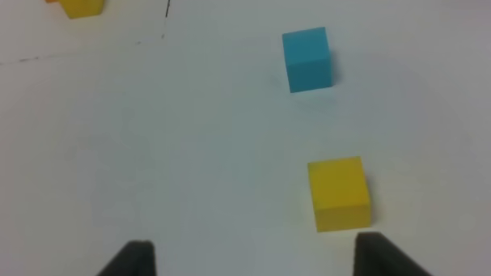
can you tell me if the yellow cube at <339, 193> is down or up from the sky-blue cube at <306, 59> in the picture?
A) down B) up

A) down

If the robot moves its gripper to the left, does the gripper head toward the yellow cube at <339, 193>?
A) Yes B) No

B) No

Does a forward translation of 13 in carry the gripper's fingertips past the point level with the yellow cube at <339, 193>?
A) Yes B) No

A) Yes

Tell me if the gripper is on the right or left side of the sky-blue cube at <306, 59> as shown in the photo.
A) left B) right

A) left

